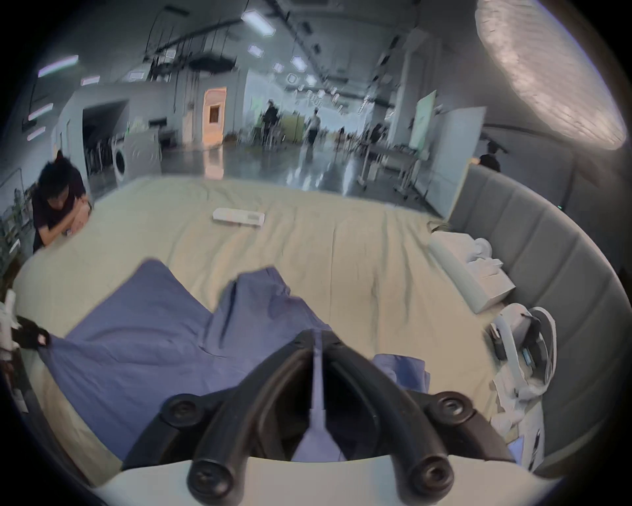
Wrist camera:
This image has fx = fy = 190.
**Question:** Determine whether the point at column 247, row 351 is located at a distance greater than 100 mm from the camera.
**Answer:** yes

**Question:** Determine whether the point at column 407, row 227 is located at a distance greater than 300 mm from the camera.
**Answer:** yes

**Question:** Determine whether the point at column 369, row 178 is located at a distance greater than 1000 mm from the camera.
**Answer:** yes

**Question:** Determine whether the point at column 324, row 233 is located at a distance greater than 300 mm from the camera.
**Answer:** yes

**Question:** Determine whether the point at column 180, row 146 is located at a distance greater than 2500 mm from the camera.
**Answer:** yes

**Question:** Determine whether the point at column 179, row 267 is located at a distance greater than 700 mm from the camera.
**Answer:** no

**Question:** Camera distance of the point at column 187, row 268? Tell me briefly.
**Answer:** 355 mm.

